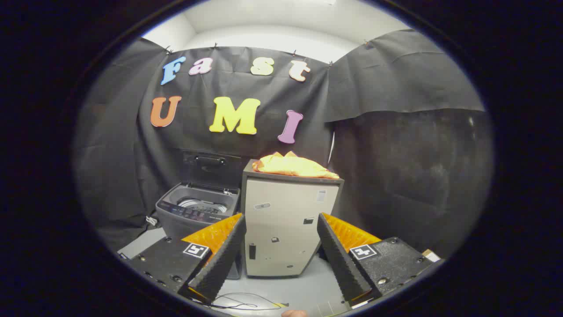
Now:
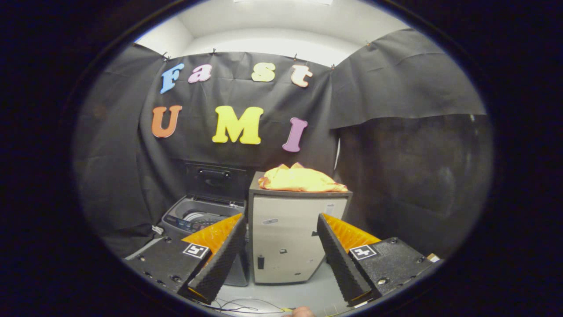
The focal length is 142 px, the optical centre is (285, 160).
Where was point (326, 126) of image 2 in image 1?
[321, 119]
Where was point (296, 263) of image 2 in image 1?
[289, 254]
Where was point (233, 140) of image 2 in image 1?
[229, 129]
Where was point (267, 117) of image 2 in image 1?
[263, 109]
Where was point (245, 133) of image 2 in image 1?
[242, 123]
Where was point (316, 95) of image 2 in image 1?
[312, 89]
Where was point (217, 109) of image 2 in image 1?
[215, 100]
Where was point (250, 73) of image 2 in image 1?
[250, 67]
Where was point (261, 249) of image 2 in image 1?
[253, 237]
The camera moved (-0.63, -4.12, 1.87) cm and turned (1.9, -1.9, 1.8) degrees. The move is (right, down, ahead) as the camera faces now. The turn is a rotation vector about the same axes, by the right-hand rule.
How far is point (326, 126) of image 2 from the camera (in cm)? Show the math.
In image 1: (321, 119)
Lens distortion: too large to triangulate
Depth by eye ~ 107.0 cm
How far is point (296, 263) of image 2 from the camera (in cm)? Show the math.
In image 1: (289, 254)
Lens distortion: too large to triangulate
Depth by eye ~ 50.6 cm
